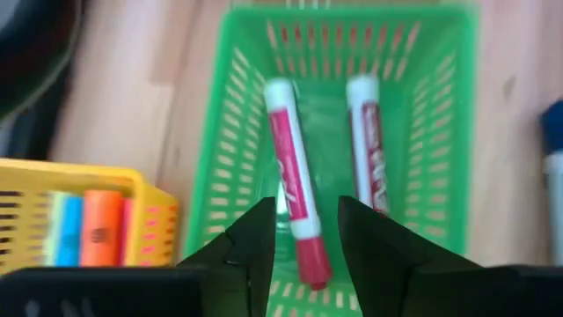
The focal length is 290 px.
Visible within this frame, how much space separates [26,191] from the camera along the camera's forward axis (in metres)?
0.18

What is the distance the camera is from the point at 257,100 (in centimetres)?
17.3

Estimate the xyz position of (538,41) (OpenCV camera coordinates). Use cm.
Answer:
(14.8, -6.9, 16.3)

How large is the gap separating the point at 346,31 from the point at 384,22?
0.02m

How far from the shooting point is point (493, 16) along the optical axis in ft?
0.56

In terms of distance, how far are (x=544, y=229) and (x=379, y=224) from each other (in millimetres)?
133

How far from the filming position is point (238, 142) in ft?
0.52

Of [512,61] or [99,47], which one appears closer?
[512,61]

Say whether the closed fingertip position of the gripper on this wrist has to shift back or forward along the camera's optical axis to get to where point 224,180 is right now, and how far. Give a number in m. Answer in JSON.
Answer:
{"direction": "forward", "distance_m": 0.037}

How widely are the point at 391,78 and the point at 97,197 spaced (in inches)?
7.34

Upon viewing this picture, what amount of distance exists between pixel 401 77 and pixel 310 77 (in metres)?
0.05

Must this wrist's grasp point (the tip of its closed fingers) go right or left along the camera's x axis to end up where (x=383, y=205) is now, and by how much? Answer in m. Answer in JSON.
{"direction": "right", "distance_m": 0.042}

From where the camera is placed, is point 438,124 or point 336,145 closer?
point 438,124

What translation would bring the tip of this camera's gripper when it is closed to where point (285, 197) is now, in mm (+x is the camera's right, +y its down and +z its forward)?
(-9, 2, 53)

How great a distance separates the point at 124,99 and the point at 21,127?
0.08m

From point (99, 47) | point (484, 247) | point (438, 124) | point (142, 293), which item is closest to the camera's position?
point (142, 293)

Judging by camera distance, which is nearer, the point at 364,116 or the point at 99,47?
the point at 364,116

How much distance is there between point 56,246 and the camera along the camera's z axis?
18.0 cm

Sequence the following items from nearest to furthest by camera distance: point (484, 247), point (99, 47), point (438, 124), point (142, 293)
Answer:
point (142, 293) → point (438, 124) → point (484, 247) → point (99, 47)

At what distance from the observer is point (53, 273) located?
0.04 m

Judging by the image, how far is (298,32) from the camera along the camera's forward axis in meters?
0.14

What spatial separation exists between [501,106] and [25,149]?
1.063 feet

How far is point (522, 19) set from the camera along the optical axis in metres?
0.17

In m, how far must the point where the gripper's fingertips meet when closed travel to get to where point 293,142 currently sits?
0.06

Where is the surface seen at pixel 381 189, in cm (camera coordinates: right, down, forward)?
(5.1, 1.5, 14.8)

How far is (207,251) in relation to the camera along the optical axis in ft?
0.21

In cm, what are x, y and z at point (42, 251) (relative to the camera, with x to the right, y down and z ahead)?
(-15.9, 6.0, 18.6)
